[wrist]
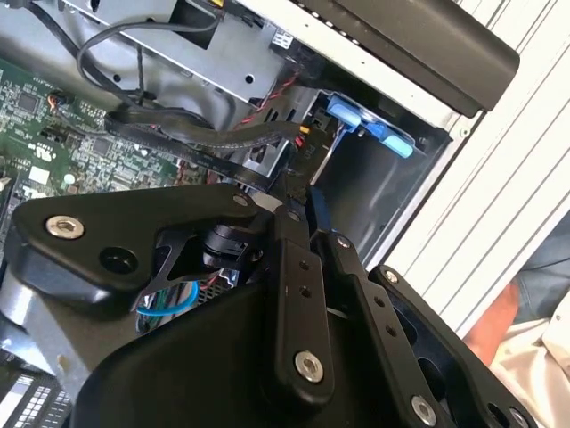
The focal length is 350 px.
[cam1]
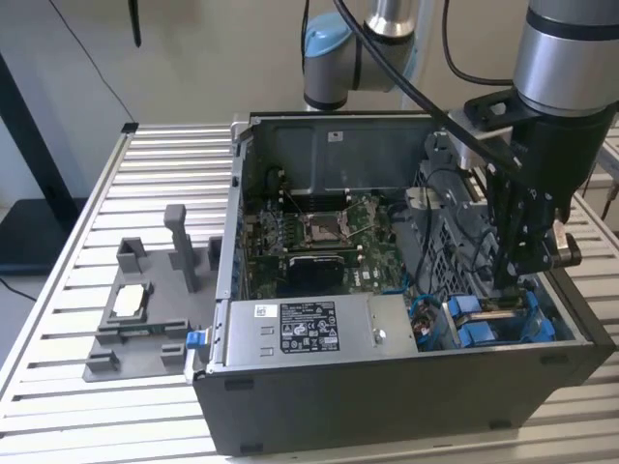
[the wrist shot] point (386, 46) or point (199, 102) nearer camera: point (386, 46)
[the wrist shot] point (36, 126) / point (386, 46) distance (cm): 27.0
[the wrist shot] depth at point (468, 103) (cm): 16.1
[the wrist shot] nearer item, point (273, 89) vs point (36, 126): point (273, 89)
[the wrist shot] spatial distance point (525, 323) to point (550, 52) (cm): 50.2
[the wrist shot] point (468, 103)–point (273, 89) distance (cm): 10.9
